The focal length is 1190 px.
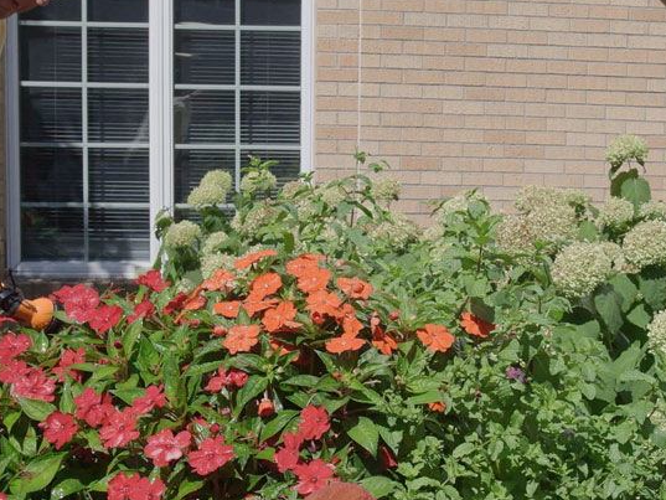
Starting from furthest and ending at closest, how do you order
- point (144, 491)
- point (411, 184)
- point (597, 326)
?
point (411, 184) → point (597, 326) → point (144, 491)

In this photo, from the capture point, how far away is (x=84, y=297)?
260 centimetres

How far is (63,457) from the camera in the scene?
2.30 meters

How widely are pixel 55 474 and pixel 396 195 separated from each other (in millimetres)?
1578

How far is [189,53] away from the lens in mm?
7375

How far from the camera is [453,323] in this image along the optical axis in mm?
2395

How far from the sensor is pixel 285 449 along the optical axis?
2077 millimetres

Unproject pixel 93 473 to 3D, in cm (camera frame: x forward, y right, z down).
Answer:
(237, -46, 43)

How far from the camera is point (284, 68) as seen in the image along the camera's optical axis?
739cm

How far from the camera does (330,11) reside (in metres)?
7.18

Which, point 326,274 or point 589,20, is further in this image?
point 589,20

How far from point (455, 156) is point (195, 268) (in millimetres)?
4013

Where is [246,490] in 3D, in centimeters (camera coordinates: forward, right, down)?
(224, -16, 45)

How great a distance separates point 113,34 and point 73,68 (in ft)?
1.04

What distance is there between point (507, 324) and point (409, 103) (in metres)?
5.02

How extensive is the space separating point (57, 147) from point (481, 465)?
5.69 meters

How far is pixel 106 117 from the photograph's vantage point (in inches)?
291

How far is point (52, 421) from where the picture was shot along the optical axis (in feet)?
7.35

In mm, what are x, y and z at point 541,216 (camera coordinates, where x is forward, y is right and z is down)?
(2972, 526, -84)

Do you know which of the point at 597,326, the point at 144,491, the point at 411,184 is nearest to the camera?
the point at 144,491

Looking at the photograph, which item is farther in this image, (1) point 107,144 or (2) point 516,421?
(1) point 107,144

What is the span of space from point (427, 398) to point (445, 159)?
5.23m

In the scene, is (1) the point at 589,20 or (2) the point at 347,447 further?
(1) the point at 589,20
